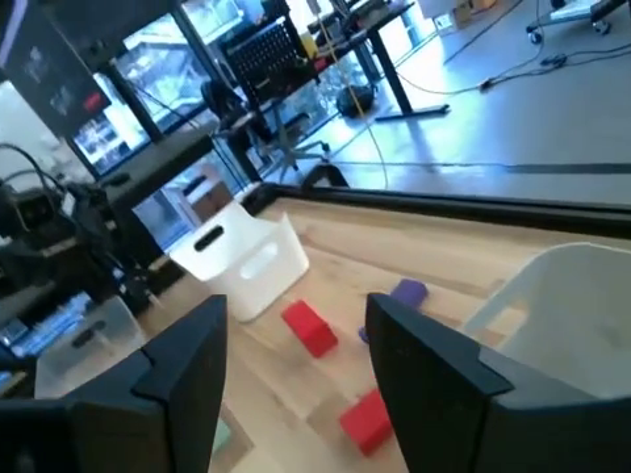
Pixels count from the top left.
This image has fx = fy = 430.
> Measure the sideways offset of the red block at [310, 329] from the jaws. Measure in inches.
right: 1.4
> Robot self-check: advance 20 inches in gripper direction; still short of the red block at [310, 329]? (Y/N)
N
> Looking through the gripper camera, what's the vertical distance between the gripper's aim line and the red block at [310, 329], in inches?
down: 6.8
